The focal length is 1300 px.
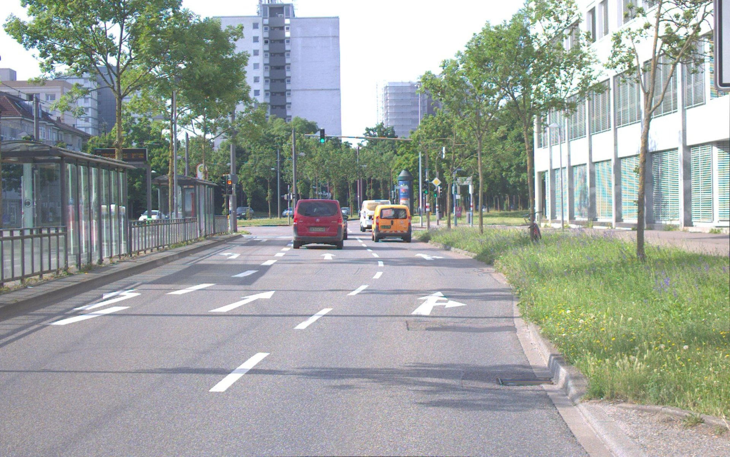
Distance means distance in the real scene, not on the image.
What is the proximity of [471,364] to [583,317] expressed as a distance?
1.82m

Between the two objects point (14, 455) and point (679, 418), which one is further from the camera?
point (679, 418)

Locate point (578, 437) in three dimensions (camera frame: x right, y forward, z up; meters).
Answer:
(1.51, 9.15, -1.48)

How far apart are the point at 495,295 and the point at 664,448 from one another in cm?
1409

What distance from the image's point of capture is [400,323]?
56.3 ft

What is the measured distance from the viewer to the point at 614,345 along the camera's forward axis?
11894 mm

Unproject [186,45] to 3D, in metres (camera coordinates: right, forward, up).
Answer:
(-4.66, 34.46, 4.67)

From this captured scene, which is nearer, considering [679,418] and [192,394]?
[679,418]

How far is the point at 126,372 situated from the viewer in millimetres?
12096

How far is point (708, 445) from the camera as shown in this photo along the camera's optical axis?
849 centimetres

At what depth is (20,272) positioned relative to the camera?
21.3m

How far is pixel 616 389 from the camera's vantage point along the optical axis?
34.5 feet

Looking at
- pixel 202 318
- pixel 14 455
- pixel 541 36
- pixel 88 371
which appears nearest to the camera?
pixel 14 455

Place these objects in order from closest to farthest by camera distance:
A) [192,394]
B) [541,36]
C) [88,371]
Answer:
[192,394], [88,371], [541,36]

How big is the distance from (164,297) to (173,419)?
12264 millimetres

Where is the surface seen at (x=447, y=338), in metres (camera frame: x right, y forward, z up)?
(1.01, 15.59, -1.36)

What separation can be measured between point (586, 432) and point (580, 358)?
115 inches

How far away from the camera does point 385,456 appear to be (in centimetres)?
824

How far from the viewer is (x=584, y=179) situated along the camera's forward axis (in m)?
66.8

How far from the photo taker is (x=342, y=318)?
58.7 ft

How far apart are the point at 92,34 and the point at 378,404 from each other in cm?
2696

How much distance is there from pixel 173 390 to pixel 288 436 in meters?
2.32

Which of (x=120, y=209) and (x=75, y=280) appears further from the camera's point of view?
(x=120, y=209)
